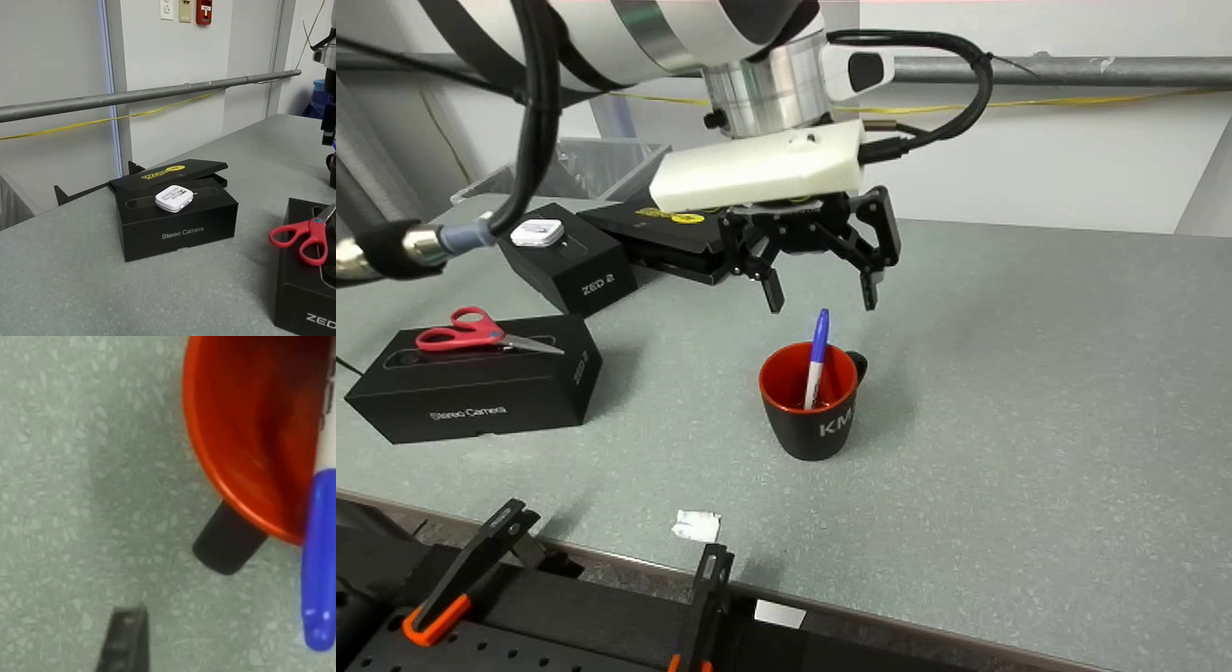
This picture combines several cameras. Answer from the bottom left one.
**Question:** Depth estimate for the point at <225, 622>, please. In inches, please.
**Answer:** 11.5 inches

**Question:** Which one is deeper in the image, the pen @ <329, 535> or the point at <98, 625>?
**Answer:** the point at <98, 625>

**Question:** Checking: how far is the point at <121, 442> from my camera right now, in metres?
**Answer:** 0.284 metres

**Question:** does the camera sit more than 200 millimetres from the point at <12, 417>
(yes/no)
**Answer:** yes

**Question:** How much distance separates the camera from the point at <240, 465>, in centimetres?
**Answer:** 21.5 centimetres

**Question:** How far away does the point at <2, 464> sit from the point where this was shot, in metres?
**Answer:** 0.297 metres

